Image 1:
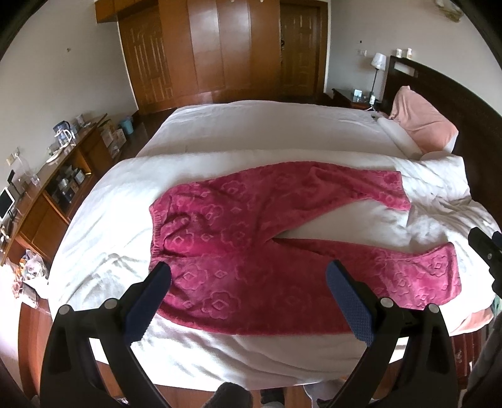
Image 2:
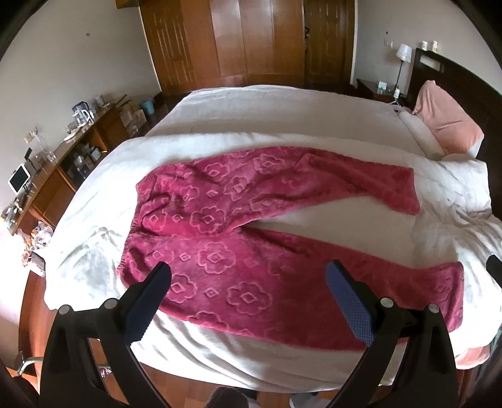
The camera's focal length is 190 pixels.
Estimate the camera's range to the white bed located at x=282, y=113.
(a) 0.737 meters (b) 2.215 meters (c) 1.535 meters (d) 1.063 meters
(d)
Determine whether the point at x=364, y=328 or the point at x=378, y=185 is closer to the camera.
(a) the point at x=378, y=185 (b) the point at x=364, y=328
(b)
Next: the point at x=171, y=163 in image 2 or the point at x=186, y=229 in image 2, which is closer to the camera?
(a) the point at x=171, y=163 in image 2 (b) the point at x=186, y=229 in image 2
(b)
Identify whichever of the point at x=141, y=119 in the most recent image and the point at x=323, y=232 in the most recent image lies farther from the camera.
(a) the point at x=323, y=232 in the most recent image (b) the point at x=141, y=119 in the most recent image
(b)
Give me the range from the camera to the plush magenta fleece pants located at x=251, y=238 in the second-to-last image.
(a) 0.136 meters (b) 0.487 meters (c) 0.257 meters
(b)
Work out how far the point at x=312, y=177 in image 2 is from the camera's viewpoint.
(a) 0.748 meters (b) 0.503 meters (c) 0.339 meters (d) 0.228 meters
(b)
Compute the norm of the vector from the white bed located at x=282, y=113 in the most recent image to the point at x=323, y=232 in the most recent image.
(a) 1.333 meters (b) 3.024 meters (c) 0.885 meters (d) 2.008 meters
(c)
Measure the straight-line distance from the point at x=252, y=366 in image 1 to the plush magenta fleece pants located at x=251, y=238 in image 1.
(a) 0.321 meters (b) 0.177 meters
(a)
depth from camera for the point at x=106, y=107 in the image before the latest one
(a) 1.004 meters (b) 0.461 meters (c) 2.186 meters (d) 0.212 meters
(c)
